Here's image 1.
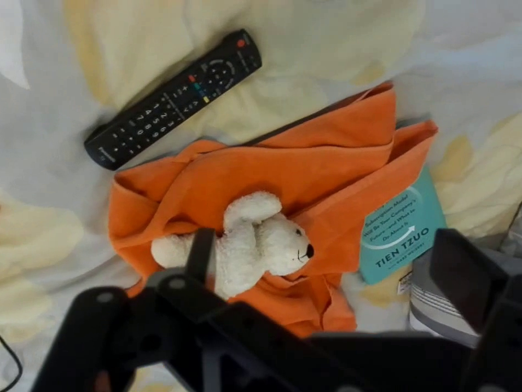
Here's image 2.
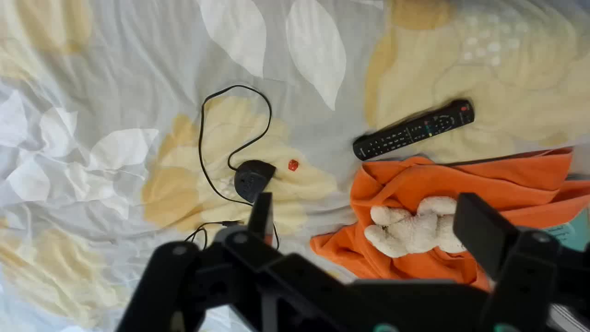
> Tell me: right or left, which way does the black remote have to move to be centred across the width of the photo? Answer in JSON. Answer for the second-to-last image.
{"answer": "right"}
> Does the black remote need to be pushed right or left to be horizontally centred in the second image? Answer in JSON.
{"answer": "left"}
